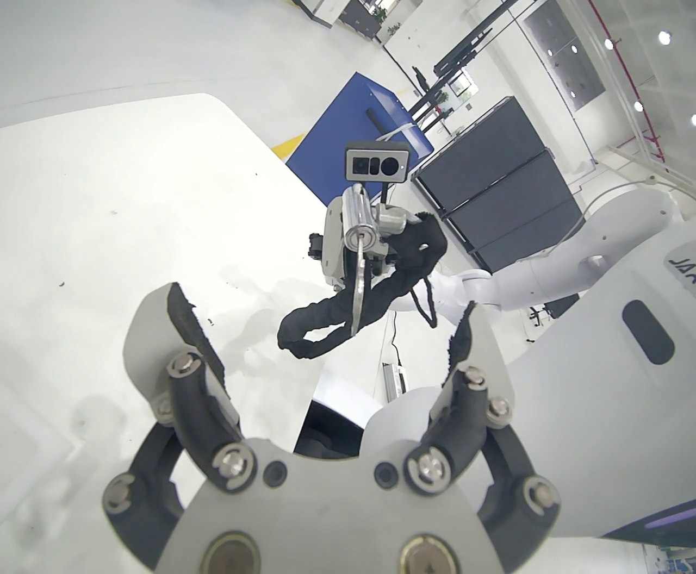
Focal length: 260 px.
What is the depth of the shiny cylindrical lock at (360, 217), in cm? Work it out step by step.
Physical size ≈ 1.8 cm
Endpoints: (342, 219), (372, 216)
Size in the image = √((372 − 342)² + (219 − 216)²) = 30 px
Distance from the camera = focal length × physical size / size in the image = 260 × 1.8 / 30 = 15.6 cm
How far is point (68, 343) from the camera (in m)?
0.26
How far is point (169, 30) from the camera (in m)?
1.71
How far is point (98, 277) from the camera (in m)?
0.31
